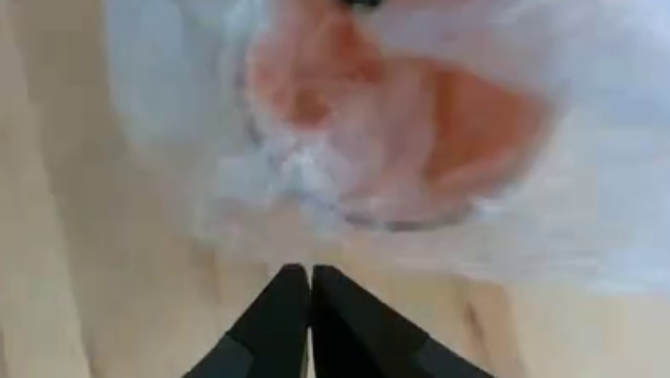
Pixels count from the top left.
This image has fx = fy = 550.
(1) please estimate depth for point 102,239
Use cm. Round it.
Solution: 24 cm
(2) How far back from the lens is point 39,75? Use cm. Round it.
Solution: 24 cm
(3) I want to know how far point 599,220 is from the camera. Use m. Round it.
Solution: 0.27 m
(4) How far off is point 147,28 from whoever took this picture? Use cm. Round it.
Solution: 25 cm
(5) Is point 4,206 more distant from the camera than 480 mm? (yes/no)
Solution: no
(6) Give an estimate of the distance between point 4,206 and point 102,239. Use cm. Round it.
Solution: 5 cm
